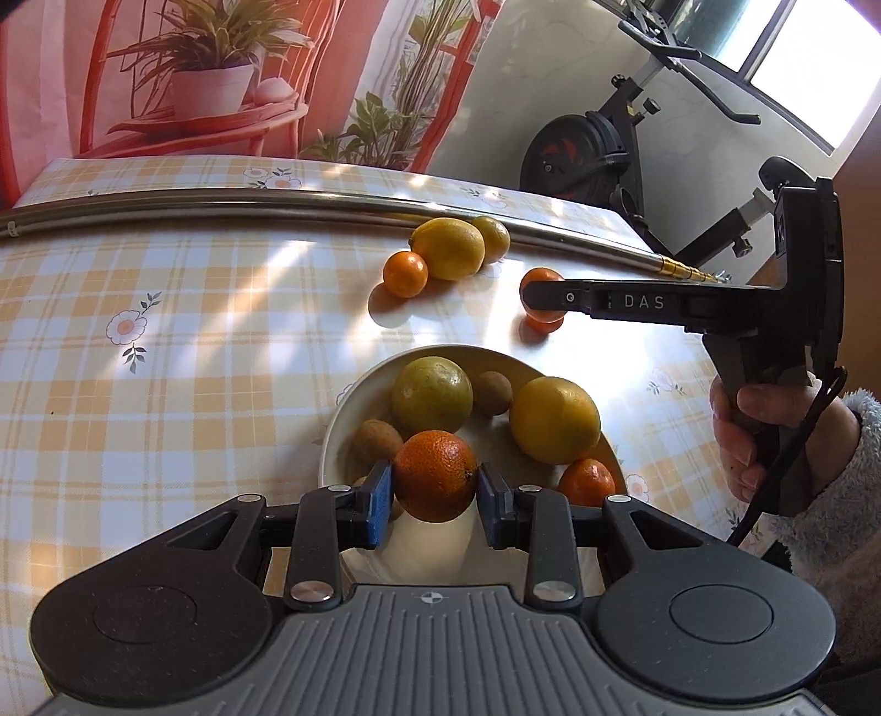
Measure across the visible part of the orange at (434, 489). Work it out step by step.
Actual size ≈ 3.5 cm
Edges: (434, 429), (434, 522)
Size in the image = 522 − 429 = 93 px
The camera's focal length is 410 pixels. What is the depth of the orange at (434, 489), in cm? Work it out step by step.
Depth = focal length × actual size ÷ size in the image = 410 × 3.5 ÷ 93 = 15.4 cm
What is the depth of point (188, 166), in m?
0.355
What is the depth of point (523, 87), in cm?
125.5
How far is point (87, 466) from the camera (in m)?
0.164
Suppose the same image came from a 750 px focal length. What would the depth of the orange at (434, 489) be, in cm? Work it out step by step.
Depth = focal length × actual size ÷ size in the image = 750 × 3.5 ÷ 93 = 28.2 cm
